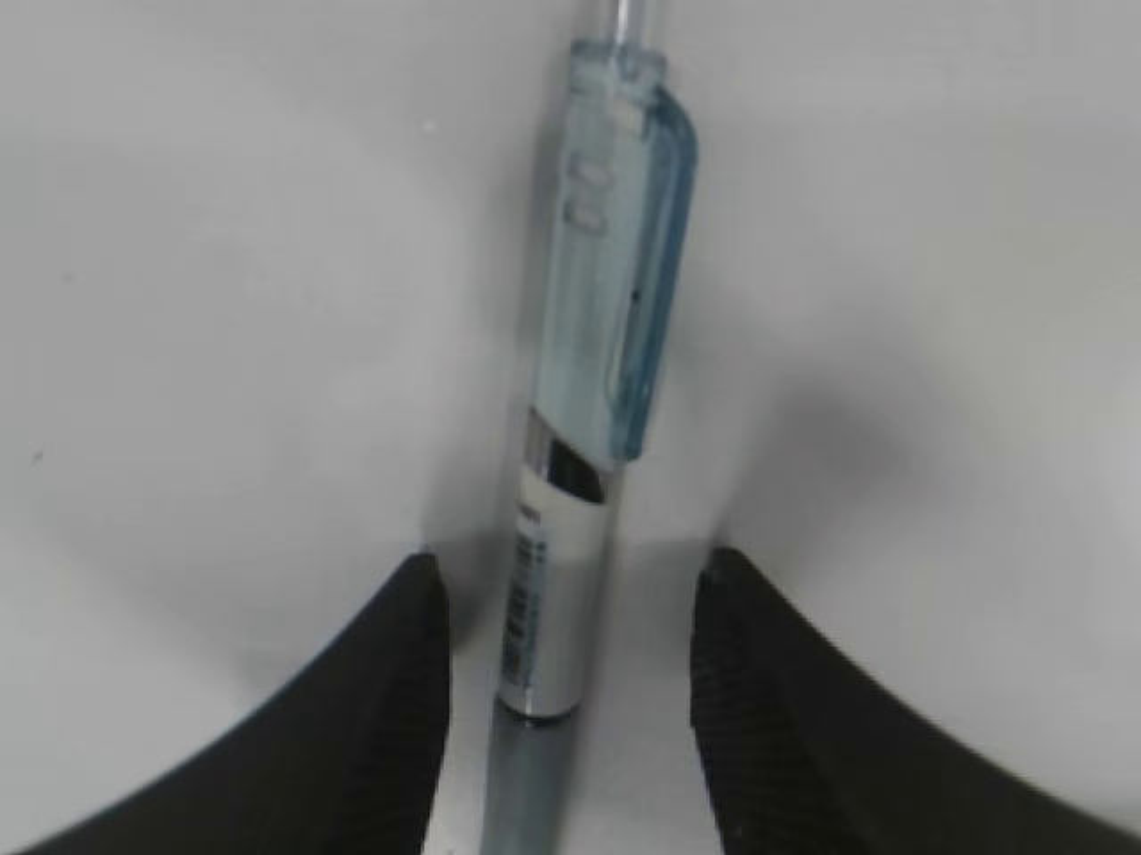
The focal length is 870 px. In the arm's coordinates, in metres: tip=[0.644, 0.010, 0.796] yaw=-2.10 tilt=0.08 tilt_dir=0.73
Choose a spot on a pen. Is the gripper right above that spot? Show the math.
Pen: at (589, 483)
Where the gripper would land: (565, 577)
Offset right in the image ≈ 0.003 m
Offset up in the image ≈ 0.019 m
Image right, in the arm's axes = (cos(yaw), sin(yaw)) = (cos(-2.10), sin(-2.10)) = (-0.505, -0.863)
Image up, in the arm's axes = (-sin(yaw), cos(yaw)) = (0.863, -0.505)
Move = offset right × image right + offset up × image up = 0.003 × (-0.505, -0.863) + 0.019 × (0.863, -0.505) = (0.015, -0.012) m
New position = tip + move = (0.644, 0.010) + (0.015, -0.012) = (0.659, -0.002) m
Length of the move = √(0.015² + (-0.012)²) = 0.019 m
Lined up (within 0.02 m)? 0.019 < 0.02, so yes
